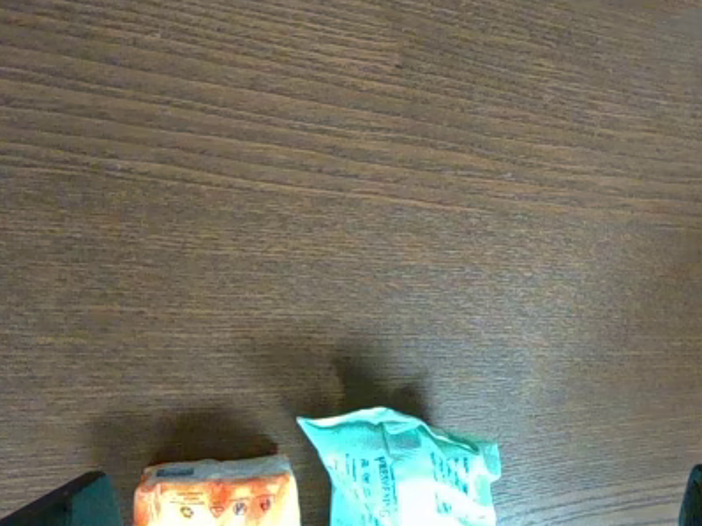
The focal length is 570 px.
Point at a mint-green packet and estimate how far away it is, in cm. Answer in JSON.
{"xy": [411, 473], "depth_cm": 19.2}
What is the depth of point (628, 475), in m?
0.28
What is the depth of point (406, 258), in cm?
23.1
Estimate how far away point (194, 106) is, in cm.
19.9
